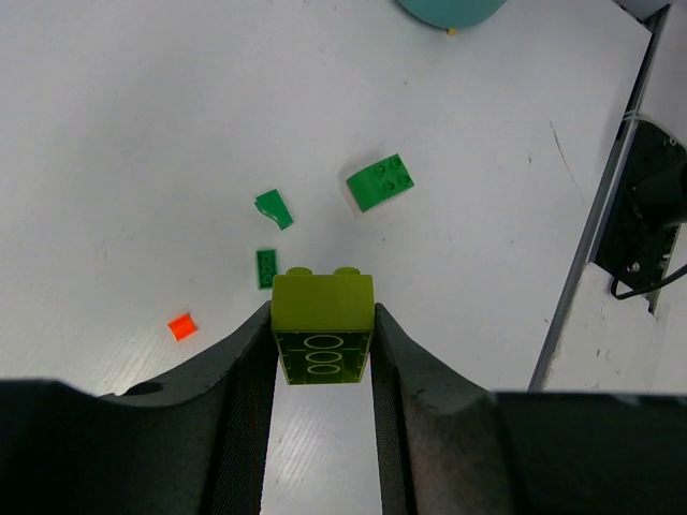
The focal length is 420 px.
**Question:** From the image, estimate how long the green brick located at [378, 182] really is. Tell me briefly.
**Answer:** The maximum extent of the green brick located at [378, 182] is roughly 5.0 centimetres.

